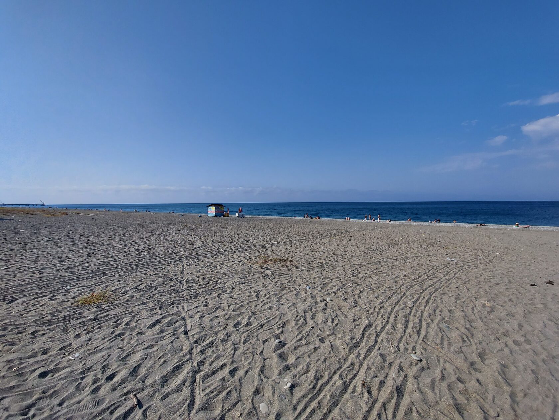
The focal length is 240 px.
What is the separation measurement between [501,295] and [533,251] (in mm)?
9335

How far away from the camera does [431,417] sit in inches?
107

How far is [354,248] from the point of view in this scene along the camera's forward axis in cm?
1191

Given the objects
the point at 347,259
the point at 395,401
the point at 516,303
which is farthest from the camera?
the point at 347,259

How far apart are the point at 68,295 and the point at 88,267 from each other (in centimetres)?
236

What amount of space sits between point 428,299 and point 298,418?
182 inches

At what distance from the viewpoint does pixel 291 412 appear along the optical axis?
2691mm

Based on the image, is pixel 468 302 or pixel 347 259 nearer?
pixel 468 302

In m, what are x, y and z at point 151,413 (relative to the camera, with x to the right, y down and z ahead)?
(-1.42, 2.26, 2.61)

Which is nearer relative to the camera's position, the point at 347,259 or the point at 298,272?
the point at 298,272

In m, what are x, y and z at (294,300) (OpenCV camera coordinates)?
(0.35, 2.12, 5.50)

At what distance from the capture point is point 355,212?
77.1m

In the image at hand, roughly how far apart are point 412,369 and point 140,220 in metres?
29.4

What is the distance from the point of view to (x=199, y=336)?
13.1ft

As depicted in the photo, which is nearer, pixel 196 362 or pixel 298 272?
pixel 196 362

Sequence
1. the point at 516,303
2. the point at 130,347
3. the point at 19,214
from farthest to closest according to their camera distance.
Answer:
the point at 19,214 > the point at 516,303 > the point at 130,347

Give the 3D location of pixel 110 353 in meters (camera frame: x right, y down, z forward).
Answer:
(-2.52, 2.14, 3.51)

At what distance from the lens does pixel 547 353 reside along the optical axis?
12.5ft

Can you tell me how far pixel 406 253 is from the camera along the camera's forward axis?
10.9m

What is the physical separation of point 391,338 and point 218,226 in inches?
768

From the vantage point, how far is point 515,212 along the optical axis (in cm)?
6662

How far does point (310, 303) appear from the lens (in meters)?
5.37

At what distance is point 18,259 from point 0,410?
804 cm
